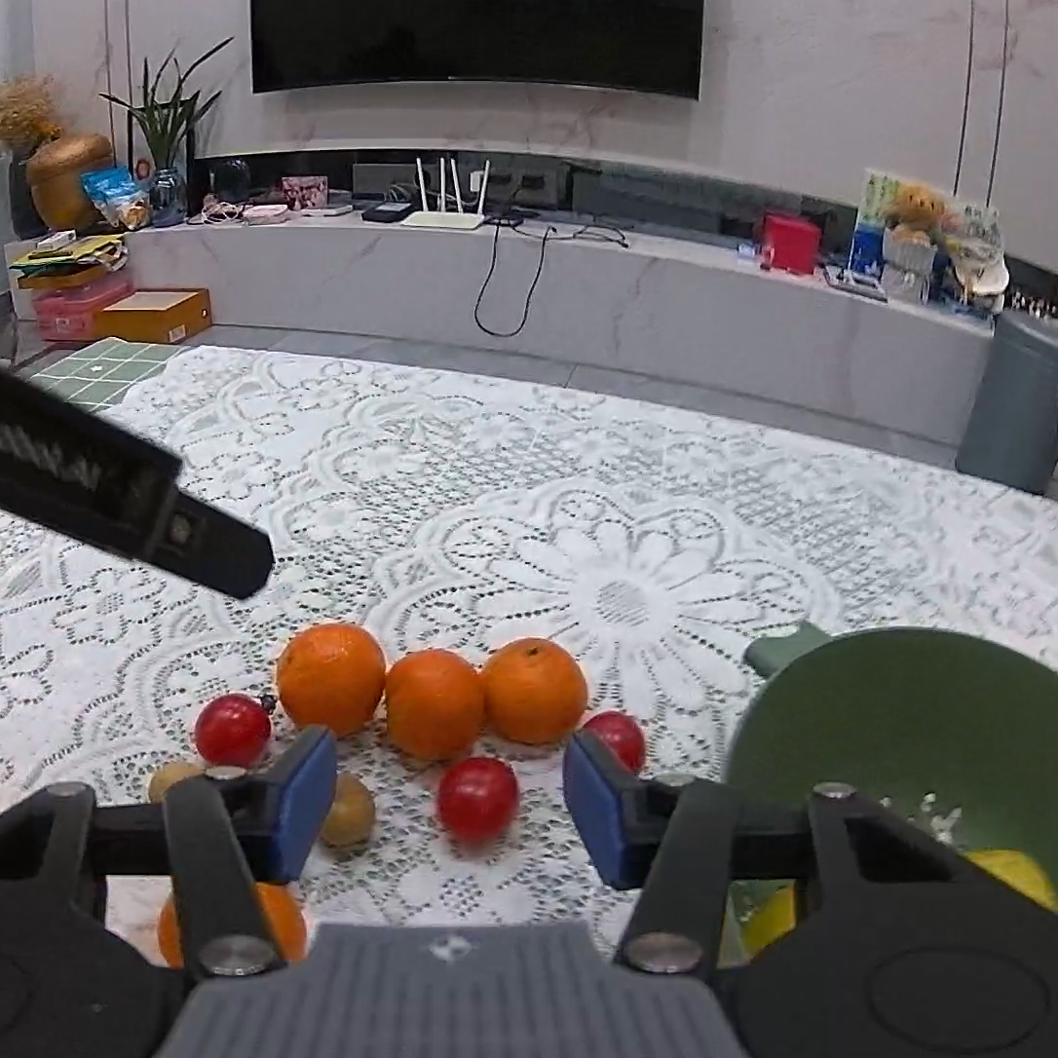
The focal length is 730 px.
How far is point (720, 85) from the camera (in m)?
1.434
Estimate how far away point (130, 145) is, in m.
1.970
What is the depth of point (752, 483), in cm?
48.3
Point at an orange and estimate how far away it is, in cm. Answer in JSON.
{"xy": [329, 678], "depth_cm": 28.1}
